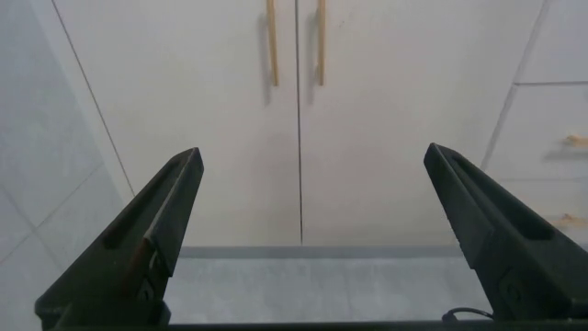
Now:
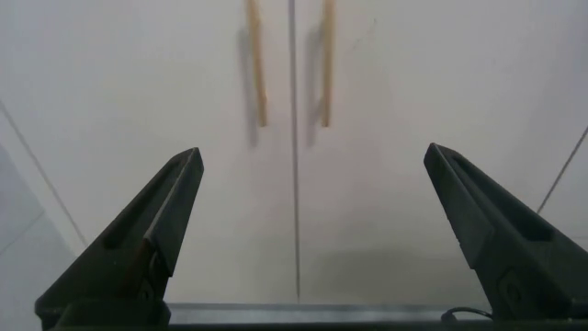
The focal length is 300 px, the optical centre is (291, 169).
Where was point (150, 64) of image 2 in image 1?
[196, 40]
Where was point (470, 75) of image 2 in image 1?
[423, 47]
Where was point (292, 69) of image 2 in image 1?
[296, 43]
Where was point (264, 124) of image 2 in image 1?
[276, 84]
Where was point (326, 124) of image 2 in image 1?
[321, 84]
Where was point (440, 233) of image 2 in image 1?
[412, 178]
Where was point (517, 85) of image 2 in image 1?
[457, 55]
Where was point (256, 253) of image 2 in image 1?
[267, 197]
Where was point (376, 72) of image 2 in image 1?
[355, 45]
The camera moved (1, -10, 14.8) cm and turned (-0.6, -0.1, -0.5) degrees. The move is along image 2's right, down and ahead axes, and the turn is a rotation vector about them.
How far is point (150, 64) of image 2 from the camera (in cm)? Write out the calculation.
In image 1: (196, 40)
Lens distortion: small
With the camera's turn undone = (196, 40) rotated by (0.6, 0.1, 0.5) degrees = (197, 36)
Shift in x = 197 − 150 = 47 px
Pixels from centre = 197 − 291 = -94 px
Depth = (focal length × move right − pixels from centre × move ahead) / shift = (300 × 1 − (-94) × 14.8) / 47 = (300 − (-1391.2)) / 47 = 1691.2 / 47 = 36.0 cm
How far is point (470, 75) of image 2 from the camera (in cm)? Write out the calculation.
In image 1: (423, 47)
Lens distortion: small
With the camera's turn undone = (423, 47) rotated by (0.6, 0.1, 0.5) degrees = (425, 44)
Shift in x = 425 − 470 = -45 px
Pixels from centre = 425 − 291 = 134 px
Depth = (focal length × move right − pixels from centre × move ahead) / shift = (300 × 1 − 134 × 14.8) / (-45) = (300 − 1983.2) / (-45) = -1683.2 / (-45) = 37.4 cm
